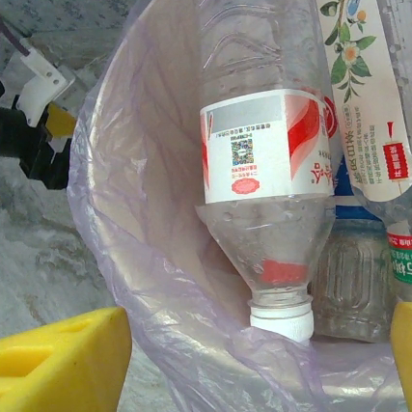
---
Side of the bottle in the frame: right.
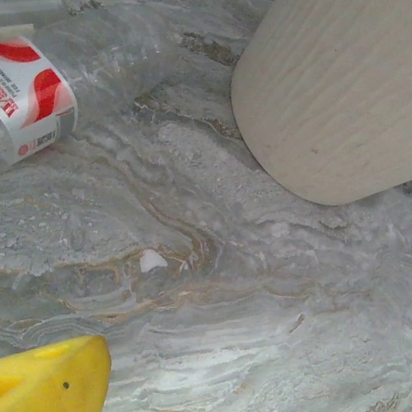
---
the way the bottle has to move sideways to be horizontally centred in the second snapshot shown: right.
